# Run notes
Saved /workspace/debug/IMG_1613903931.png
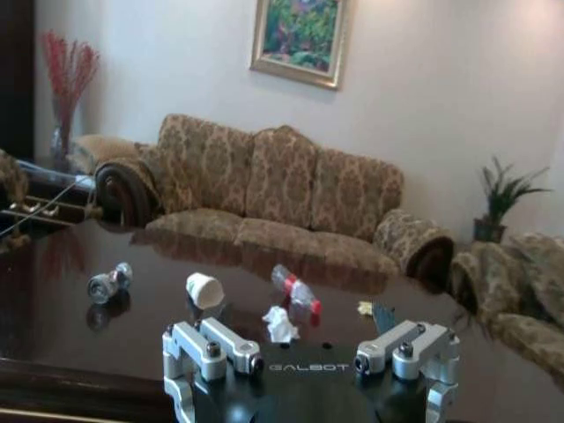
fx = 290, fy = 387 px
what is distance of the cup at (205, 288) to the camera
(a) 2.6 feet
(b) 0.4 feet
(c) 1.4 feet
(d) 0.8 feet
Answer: (a)
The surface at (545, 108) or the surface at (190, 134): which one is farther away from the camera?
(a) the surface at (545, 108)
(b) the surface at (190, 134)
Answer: (a)
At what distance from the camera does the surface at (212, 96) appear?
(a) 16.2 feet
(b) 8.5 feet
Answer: (b)
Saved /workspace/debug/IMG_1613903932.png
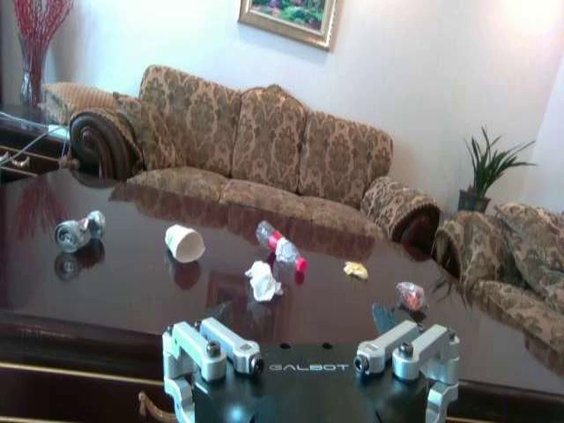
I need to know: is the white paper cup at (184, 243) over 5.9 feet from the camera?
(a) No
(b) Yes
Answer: (a)
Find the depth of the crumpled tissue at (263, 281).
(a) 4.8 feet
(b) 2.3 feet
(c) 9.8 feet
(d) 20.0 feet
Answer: (b)
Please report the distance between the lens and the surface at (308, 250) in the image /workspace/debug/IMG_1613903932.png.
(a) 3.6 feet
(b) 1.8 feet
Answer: (a)
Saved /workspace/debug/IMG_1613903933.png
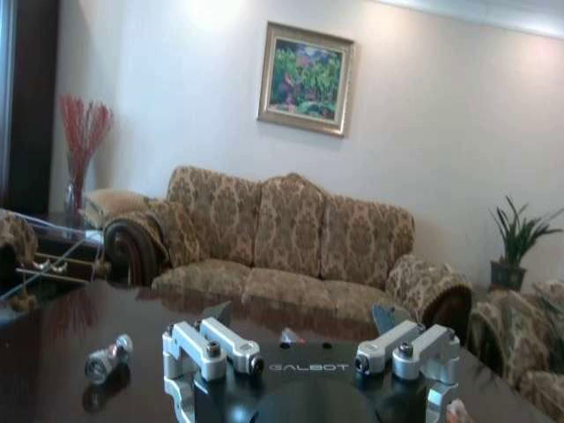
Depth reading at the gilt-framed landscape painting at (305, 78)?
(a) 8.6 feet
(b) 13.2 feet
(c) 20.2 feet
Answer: (a)
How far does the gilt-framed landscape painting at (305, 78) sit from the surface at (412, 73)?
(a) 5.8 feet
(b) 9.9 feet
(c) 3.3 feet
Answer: (c)
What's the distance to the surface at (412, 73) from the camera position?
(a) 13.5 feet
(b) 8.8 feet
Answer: (b)
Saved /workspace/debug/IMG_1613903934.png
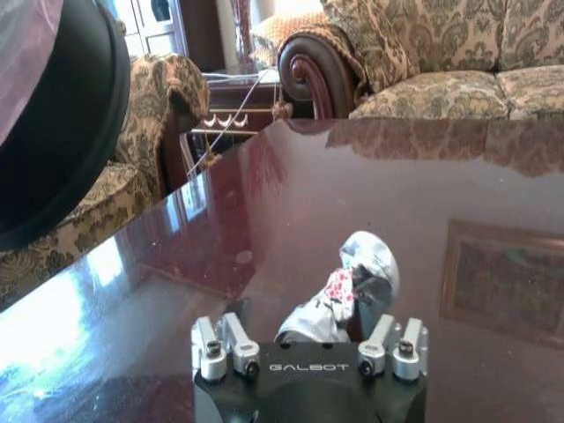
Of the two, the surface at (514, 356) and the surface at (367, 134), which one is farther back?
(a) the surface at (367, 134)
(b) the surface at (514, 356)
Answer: (a)
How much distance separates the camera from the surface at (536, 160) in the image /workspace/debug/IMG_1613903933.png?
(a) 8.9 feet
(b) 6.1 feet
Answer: (a)
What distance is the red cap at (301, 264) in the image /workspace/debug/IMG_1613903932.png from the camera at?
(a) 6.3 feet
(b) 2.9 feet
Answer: (b)
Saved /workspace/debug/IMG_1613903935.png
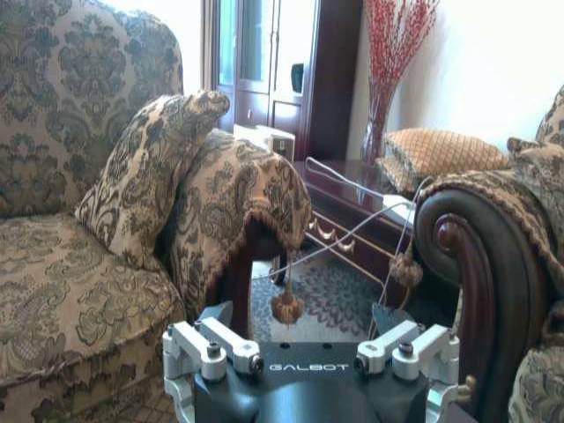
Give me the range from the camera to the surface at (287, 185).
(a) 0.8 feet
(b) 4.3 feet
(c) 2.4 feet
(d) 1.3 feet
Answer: (c)
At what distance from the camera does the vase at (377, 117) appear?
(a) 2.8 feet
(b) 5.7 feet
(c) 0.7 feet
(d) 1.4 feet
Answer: (b)
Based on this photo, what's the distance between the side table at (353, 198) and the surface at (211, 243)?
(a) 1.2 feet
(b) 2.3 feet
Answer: (b)
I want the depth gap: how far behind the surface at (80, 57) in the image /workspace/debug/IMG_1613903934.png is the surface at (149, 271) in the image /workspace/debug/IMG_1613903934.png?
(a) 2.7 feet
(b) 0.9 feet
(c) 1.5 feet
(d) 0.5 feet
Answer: (d)
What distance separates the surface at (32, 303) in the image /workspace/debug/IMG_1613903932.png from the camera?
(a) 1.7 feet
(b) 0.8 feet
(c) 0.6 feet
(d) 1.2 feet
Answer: (a)
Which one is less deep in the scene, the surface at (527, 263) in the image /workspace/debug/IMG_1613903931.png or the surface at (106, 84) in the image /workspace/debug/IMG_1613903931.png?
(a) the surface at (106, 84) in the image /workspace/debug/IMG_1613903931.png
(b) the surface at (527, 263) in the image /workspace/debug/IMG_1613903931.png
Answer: (b)
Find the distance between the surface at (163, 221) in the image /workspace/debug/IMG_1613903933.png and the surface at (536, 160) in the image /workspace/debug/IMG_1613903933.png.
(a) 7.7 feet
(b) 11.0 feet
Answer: (b)
